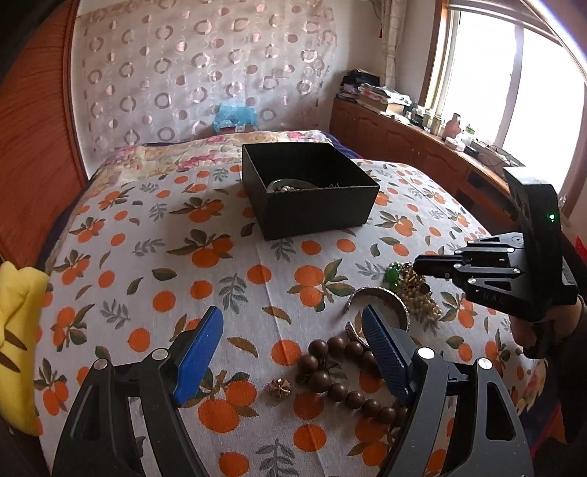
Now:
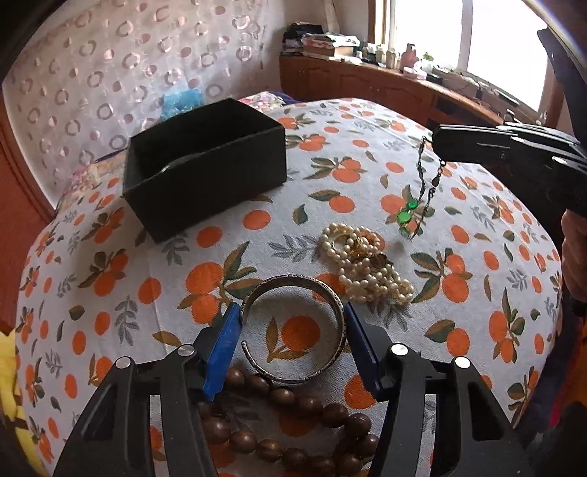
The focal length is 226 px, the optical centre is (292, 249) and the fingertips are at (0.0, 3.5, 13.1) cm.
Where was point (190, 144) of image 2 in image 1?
[290, 170]
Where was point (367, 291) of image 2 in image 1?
[416, 306]
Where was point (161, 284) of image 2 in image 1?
[271, 272]
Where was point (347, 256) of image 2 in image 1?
[406, 283]
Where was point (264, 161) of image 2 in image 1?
[359, 207]
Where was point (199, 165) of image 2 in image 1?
[317, 195]
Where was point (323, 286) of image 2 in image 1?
[397, 298]
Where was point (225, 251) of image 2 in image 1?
[325, 261]
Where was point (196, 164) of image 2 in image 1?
[316, 194]
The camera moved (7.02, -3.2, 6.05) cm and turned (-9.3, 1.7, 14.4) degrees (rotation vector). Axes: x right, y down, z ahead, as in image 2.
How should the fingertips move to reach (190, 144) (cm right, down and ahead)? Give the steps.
Match in image 1: (290, 170)
Lens distortion: too large to triangulate
Depth by eye: about 22.0 cm
Right of the camera: about -11.8 cm
Down from the camera: about -12.1 cm
Offset = (right, down, depth) - fingertips = (-11.8, -12.1, 22.0) - (0.0, 3.5, 13.1) = (-11.8, -15.6, 8.9) cm
Is that point where the fingertips would close? no
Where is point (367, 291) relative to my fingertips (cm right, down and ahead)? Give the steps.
Match in image 1: (416, 306)
Lens distortion: noticeable, but triangulation still works here
Without the rotation = (416, 306) rotated by (9.3, -1.7, -14.4) degrees = (411, 238)
Shift in y = 238 - 291 = -53 px
Pixels from centre = 238 - 249 = -11 px
Depth = (focal length * move down - pixels from centre * move ahead) / shift = (226 * (-3.2) - (-11) * 6.05) / (-53) = (-723.2 - (-66.55)) / (-53) = -656.65 / (-53) = 12.4 cm
Right of the camera: about 4.3 cm
Down from the camera: about 2.4 cm
Offset = (right, down, depth) - fingertips = (4.3, 2.4, 12.4) - (0.0, 3.5, 13.1) = (4.3, -1.1, -0.7) cm
Is that point where the fingertips would close? maybe
